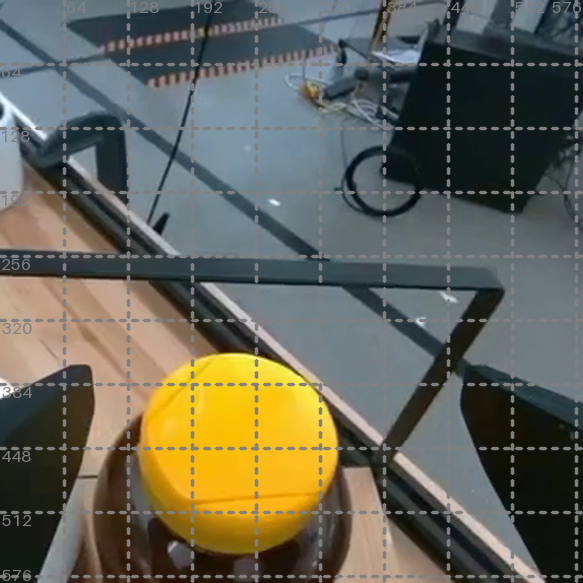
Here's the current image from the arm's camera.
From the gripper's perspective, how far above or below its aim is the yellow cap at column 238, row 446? down 1.8 cm
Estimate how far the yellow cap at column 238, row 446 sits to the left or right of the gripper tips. left 1.0 cm
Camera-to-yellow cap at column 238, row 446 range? 11.8 cm
